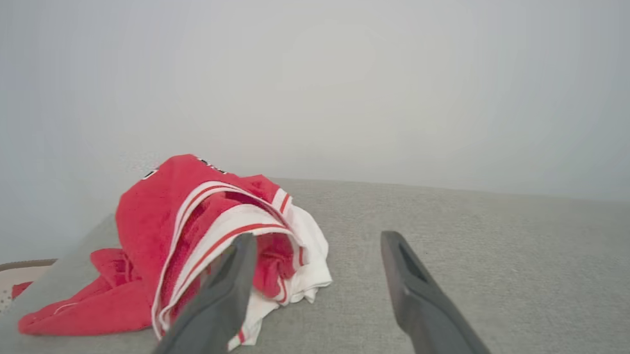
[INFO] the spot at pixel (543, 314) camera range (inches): 9.0
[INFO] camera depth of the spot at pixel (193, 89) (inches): 23.6
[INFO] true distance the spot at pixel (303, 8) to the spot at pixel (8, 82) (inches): 23.5
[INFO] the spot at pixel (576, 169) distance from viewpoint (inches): 23.1
